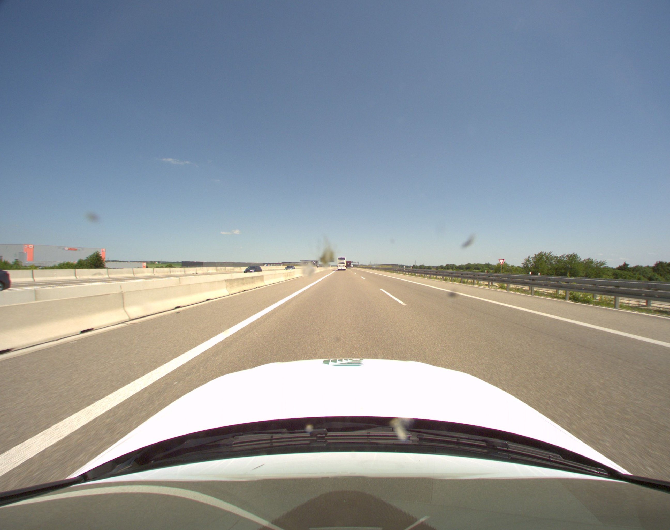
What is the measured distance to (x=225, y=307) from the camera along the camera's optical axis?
9.25 m

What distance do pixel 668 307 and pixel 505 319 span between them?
7.63 metres

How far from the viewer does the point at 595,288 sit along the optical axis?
9611mm

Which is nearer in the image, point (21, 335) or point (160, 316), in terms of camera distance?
point (21, 335)

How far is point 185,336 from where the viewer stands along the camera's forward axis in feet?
18.2

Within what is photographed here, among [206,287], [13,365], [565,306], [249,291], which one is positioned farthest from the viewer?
[249,291]

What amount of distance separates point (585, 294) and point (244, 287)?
1727 centimetres

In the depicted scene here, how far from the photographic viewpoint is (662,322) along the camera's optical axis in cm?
641

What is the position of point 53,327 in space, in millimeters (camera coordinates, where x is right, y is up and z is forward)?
(-6032, -1328, 5286)

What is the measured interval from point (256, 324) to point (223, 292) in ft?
23.5

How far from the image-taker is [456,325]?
6.18 m

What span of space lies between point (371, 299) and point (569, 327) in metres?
6.40

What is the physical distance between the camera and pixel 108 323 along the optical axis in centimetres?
638

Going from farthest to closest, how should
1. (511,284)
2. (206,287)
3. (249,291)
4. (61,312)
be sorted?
(511,284) > (249,291) > (206,287) > (61,312)

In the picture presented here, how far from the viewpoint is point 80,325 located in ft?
18.9

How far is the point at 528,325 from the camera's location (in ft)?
20.2

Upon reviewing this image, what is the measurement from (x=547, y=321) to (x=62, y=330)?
454 inches

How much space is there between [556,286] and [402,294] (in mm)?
6757

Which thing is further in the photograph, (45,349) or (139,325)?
(139,325)

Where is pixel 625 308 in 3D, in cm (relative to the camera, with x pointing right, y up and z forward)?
(1036, -161, 910)

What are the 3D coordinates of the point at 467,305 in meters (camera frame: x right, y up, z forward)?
(4.67, -1.51, 9.14)

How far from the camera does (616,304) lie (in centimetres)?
931

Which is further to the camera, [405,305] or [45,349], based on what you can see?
[405,305]
